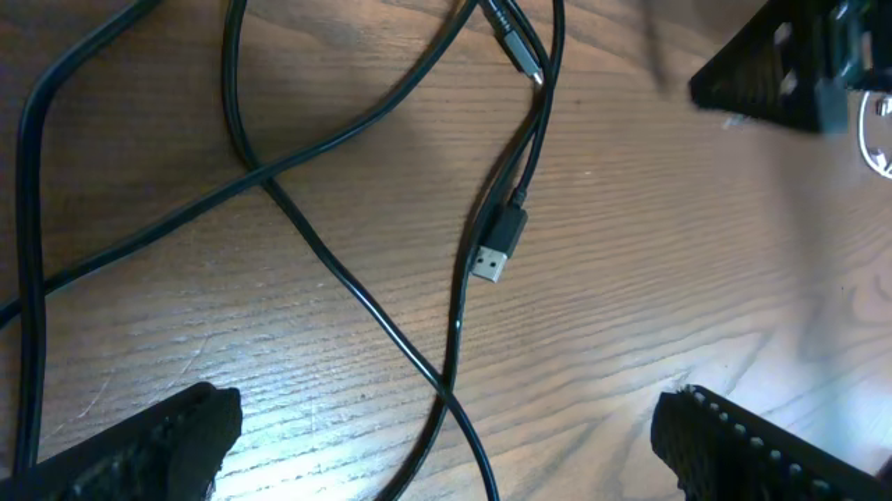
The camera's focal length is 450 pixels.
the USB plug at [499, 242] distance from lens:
19.0cm
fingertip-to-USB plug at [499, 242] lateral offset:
right: 2.2cm
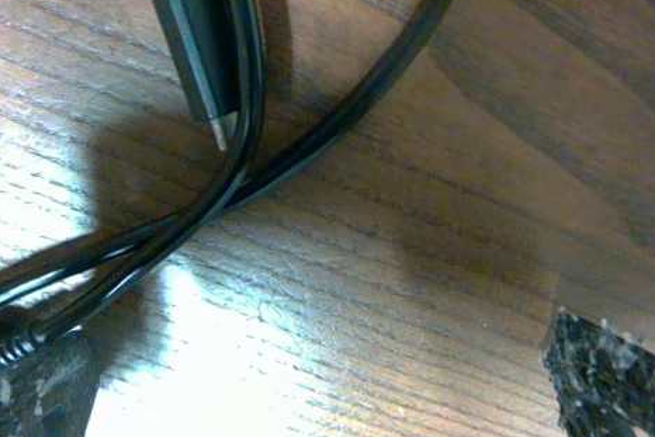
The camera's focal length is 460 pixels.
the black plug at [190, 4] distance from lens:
7.4cm
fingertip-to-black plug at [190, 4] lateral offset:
left: 1.9cm
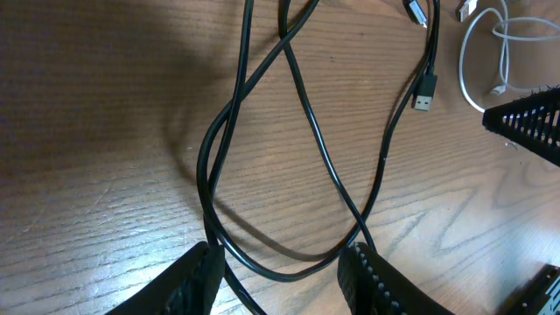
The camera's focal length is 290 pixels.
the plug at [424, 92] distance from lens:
25.4cm
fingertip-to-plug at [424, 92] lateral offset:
right: 12.9cm
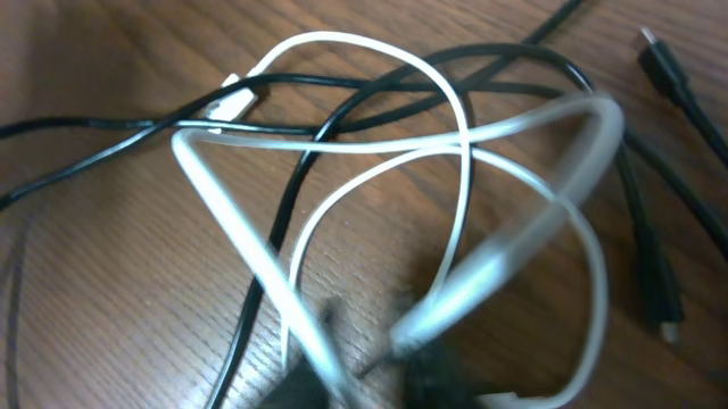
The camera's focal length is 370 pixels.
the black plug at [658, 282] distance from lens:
12.0cm
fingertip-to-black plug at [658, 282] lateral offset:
right: 9.8cm
